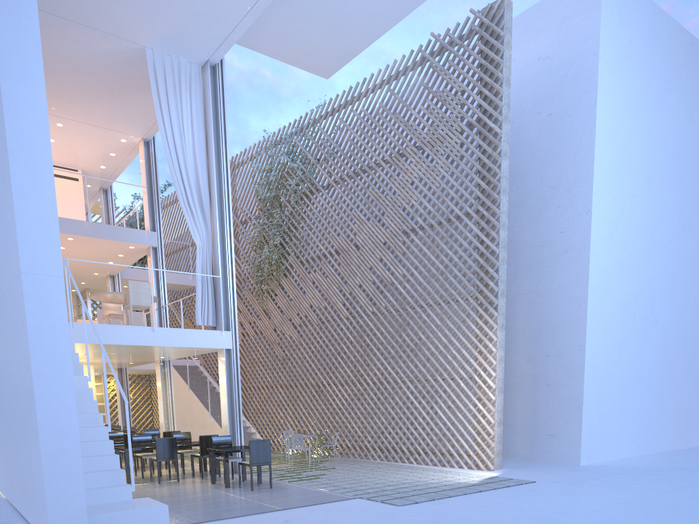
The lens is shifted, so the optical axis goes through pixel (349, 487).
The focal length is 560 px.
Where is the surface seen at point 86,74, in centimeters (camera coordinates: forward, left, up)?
(519, 243, 382)

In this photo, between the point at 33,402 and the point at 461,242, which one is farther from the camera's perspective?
the point at 461,242

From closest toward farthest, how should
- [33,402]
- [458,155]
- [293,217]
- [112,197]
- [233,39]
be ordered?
[33,402], [233,39], [458,155], [293,217], [112,197]

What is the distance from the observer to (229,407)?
5.59 meters

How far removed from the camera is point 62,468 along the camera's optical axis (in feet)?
9.72

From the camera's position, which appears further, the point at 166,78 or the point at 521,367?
the point at 521,367

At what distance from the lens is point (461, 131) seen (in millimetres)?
5291

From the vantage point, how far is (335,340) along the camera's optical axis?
6.95m

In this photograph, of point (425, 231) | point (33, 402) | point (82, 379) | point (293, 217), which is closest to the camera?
point (33, 402)

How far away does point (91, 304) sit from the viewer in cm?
991

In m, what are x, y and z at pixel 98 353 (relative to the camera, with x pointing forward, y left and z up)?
(5.63, 2.51, 1.35)

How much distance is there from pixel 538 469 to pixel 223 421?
3.19 meters

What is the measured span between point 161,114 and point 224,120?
0.56 meters

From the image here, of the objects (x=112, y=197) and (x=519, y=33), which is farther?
(x=112, y=197)

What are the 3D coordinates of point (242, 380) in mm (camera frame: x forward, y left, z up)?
(8418, 1601, 1610)

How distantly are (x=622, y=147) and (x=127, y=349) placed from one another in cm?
529

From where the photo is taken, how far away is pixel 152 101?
5.67 metres

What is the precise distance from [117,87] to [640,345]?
6016mm

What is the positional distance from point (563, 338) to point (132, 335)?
13.8ft

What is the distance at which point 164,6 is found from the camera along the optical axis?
431 centimetres

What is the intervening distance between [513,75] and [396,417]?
3783mm

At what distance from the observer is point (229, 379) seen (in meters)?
5.55

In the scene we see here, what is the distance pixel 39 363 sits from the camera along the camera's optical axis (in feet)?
9.32
